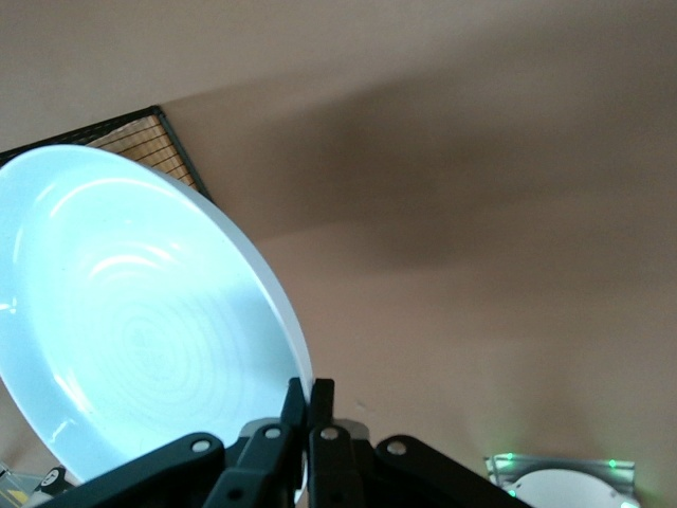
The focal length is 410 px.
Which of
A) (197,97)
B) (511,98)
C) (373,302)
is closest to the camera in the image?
(511,98)

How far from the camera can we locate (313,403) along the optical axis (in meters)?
0.14

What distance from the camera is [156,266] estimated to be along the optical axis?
16.9 centimetres

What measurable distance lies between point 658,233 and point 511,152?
0.16 metres

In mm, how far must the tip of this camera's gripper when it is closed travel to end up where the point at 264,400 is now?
23

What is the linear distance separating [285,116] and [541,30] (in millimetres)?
252

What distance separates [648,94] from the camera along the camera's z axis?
0.34 meters

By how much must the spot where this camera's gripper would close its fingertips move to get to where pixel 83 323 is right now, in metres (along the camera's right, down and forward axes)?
(-0.114, -0.027, 0.033)

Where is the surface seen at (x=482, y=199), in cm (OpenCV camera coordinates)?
(14.7, -5.8, 42.5)

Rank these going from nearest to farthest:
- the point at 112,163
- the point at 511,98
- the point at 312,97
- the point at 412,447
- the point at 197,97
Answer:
the point at 412,447
the point at 112,163
the point at 511,98
the point at 312,97
the point at 197,97

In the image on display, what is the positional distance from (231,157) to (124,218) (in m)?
0.34

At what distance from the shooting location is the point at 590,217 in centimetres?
40.3

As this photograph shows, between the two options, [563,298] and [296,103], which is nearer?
[296,103]

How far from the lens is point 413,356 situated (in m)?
0.57

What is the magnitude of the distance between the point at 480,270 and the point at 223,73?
35.7 cm

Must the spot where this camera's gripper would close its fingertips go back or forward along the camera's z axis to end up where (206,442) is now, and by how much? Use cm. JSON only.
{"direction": "back", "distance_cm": 5.2}

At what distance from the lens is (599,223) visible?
0.40 m

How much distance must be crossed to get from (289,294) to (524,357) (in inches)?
12.54

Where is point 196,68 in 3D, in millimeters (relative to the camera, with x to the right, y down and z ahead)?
(-157, -203, 440)

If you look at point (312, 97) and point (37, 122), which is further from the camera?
point (37, 122)

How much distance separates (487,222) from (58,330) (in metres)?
0.39

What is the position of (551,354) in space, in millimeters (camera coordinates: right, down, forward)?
(259, 121, 501)

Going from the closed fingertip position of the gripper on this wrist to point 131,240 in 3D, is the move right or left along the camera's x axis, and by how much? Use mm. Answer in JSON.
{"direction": "left", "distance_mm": 76}

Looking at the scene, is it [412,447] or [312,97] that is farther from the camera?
[312,97]

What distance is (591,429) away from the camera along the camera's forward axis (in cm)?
54.5

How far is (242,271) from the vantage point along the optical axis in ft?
0.50

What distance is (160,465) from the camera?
10.3 centimetres
